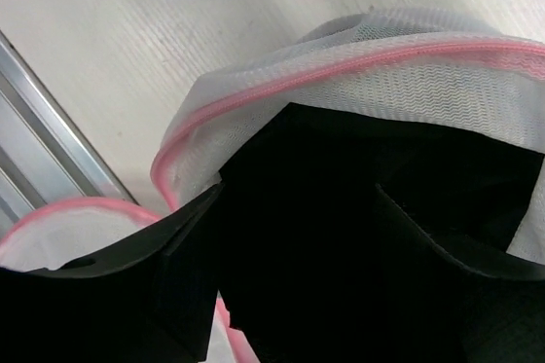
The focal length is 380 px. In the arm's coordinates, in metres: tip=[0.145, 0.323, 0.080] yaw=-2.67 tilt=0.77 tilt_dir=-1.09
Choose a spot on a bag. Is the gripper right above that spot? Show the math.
Bag: pixel (385, 182)
Where the gripper would land: (298, 181)
Gap right in the image ≈ 0.033 m
Gap up in the image ≈ 0.002 m
Image right, in the arm's axes = (cos(yaw), sin(yaw)) = (cos(-2.67), sin(-2.67)) = (-0.891, -0.454)
Image up, in the arm's axes = (-sin(yaw), cos(yaw)) = (0.454, -0.891)
Move = gap right * image right + gap up * image up = 0.033 * (-0.891, -0.454) + 0.002 * (0.454, -0.891) = (-0.028, -0.017) m
New position = tip + move = (0.145, 0.323) + (-0.028, -0.017) = (0.117, 0.306) m
Length of the move = sqrt((-0.028)^2 + (-0.017)^2) = 0.033 m
Lined up (within 0.02 m)? 0.033 >= 0.02, so no
